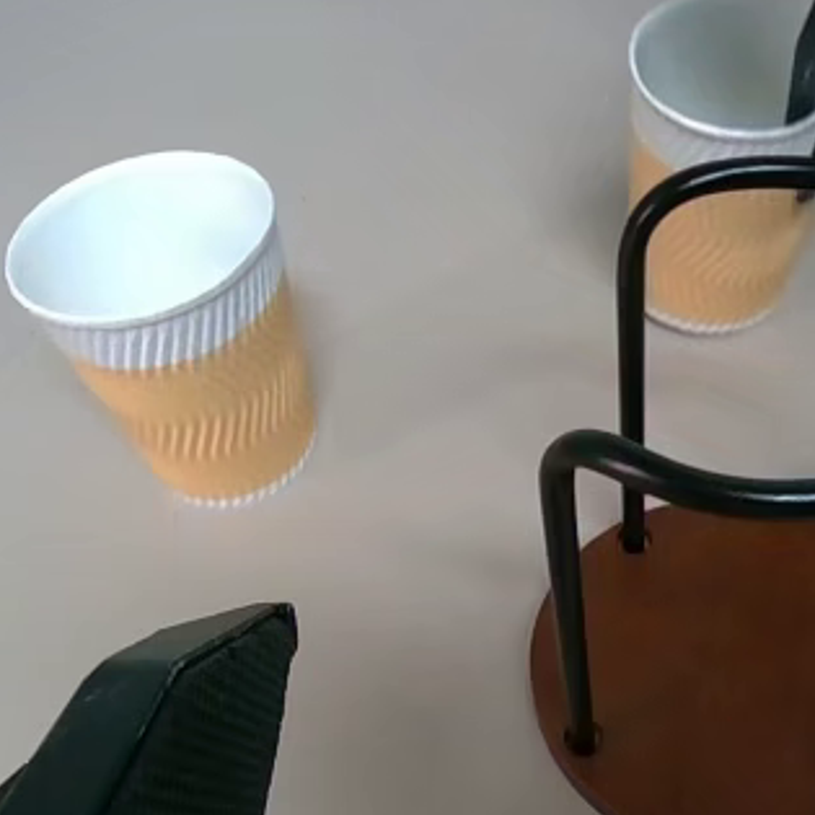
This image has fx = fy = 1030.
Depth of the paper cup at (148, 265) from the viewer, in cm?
30.1 cm
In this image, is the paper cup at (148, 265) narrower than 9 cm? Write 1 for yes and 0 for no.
1
